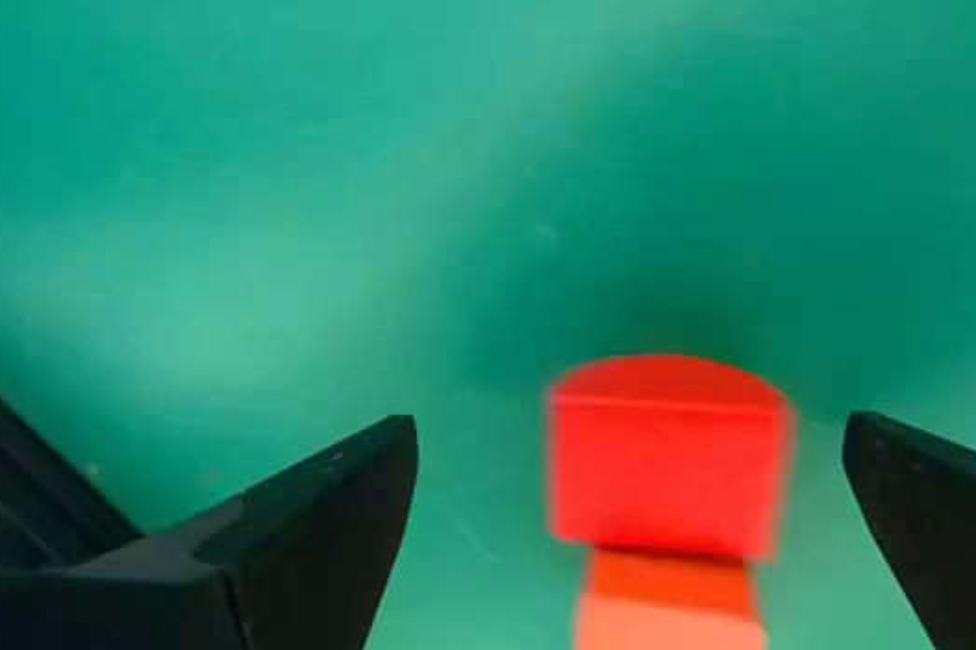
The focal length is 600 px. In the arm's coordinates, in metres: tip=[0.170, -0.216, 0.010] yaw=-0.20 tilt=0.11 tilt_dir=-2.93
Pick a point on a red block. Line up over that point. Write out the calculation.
Red block: at (669, 425)
Where the gripper would land: (625, 443)
Gap right in the image: about 0.007 m
Gap up in the image: about 0.012 m
Image right, in the arm's axes = (cos(yaw), sin(yaw)) = (cos(-0.20), sin(-0.20)) = (0.980, -0.199)
Image up, in the arm's axes = (-sin(yaw), cos(yaw)) = (0.199, 0.980)
Move = gap right * image right + gap up * image up = 0.007 * (0.980, -0.199) + 0.012 * (0.199, 0.980) = (0.009, 0.010) m
Goal = tip + move = (0.170, -0.216) + (0.009, 0.010) = (0.179, -0.206) m
Distance to move = sqrt(0.009^2 + 0.010^2) = 0.013 m
Lined up to begin with (within 0.02 m)? 0.013 < 0.02, so yes
